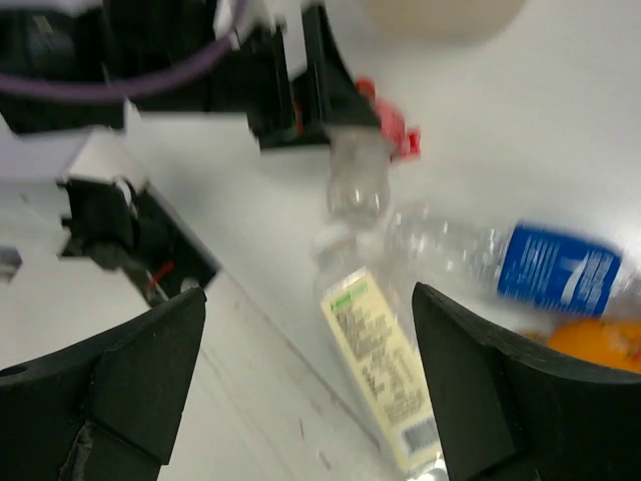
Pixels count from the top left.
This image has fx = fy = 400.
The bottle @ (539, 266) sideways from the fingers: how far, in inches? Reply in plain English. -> The side offset from the fingertips to the bottle @ (539, 266) works out to 6.4 in to the right.
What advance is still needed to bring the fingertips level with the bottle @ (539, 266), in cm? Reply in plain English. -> The gripper's remaining advance to be level with the bottle @ (539, 266) is 8.7 cm.
